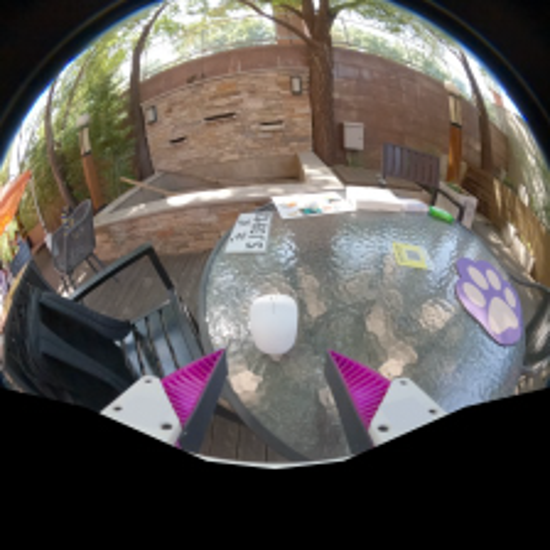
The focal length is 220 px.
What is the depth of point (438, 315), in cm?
26.7
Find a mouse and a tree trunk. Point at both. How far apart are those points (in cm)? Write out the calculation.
Mouse: at (273, 317), depth ≈ 25.9 cm
Tree trunk: at (143, 168), depth ≈ 272.3 cm
Difference in the image plane ≈ 283.1 cm
Depth difference = 272.3 − 25.9 = 246.4 cm
Distance = √(difference in the image plane² + depth difference²) = √(283.1² + 246.4²) = 375.3 cm
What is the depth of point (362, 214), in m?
0.520
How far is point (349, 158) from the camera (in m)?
2.993
